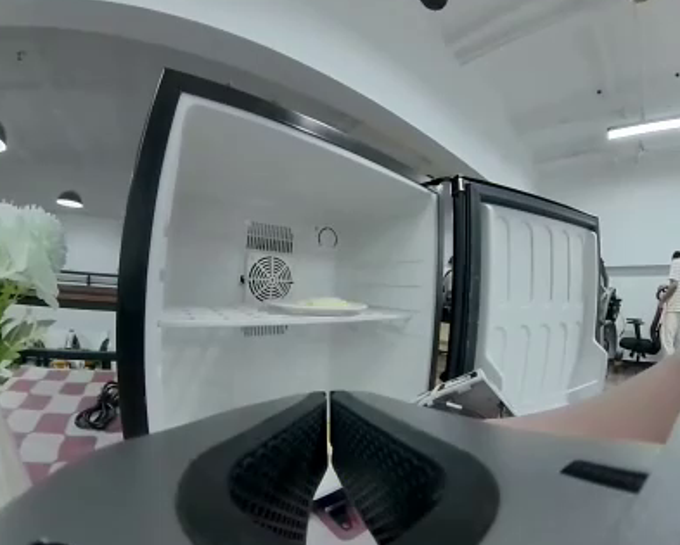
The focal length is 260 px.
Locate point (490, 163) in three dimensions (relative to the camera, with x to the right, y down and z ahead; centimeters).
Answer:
(159.7, -114.3, 244.0)

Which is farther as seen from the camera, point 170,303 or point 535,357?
point 535,357

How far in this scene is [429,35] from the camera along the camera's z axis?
1.841m

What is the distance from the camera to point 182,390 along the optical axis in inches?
13.89

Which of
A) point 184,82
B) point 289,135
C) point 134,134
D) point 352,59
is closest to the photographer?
point 184,82

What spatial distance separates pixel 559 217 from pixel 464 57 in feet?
8.976

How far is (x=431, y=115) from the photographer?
1.769m

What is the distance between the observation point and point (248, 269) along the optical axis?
1.368 feet

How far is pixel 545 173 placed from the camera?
3.563 meters

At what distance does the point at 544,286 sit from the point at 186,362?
0.621 meters

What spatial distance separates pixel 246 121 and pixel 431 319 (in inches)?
14.13

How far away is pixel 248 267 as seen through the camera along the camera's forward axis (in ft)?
1.369

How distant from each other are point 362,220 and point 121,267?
16.35 inches

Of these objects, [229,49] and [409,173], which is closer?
[409,173]

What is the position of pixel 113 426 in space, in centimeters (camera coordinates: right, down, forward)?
(-42.4, 29.6, 35.5)

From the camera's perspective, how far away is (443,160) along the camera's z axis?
203.5 centimetres

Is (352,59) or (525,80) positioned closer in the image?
(352,59)

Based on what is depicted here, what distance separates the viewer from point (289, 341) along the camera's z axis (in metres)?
0.477

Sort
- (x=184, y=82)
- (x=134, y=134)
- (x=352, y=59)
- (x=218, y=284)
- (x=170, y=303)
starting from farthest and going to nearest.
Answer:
(x=134, y=134)
(x=352, y=59)
(x=218, y=284)
(x=170, y=303)
(x=184, y=82)

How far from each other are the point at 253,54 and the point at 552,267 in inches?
55.84

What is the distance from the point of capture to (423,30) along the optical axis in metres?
1.779

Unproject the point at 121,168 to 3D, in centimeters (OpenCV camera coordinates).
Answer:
(-337.1, -160.9, 315.8)

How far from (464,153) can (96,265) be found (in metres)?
6.134
